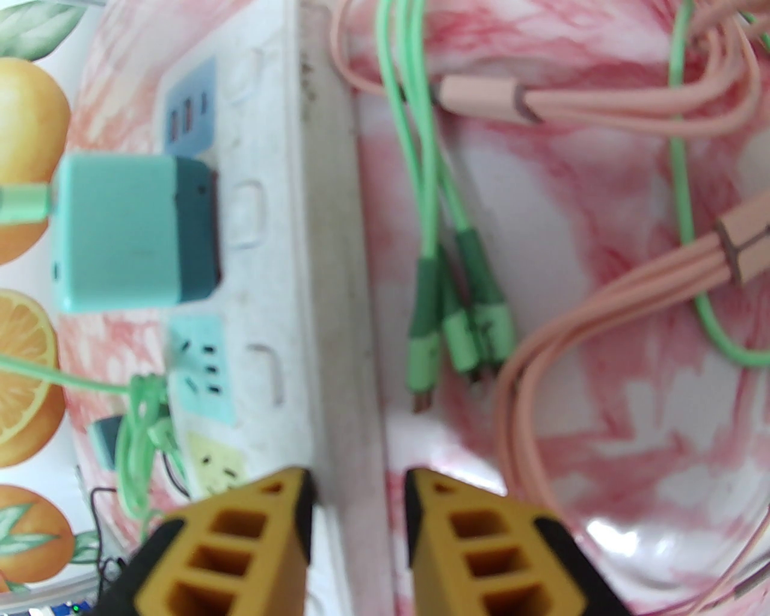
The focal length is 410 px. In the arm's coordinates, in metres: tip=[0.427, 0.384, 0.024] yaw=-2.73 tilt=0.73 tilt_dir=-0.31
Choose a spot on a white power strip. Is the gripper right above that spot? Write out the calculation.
White power strip: pixel (271, 362)
Going straight down, the gripper lands at: (415, 457)
Error right in the image ≈ -0.024 m
Error up in the image ≈ 0.031 m
Image right, in the arm's axes = (cos(yaw), sin(yaw)) = (cos(-2.73), sin(-2.73)) = (-0.916, -0.400)
Image up, in the arm's axes = (-sin(yaw), cos(yaw)) = (0.400, -0.916)
Move = error right × image right + error up × image up = -0.024 × (-0.916, -0.400) + 0.031 × (0.400, -0.916) = (0.034, -0.019) m
Goal = tip + move = (0.427, 0.384) + (0.034, -0.019) = (0.461, 0.365) m
Length of the move = √(0.034² + (-0.019)²) = 0.039 m
Lined up (within 0.02 m)? 0.039 ≥ 0.02, so no
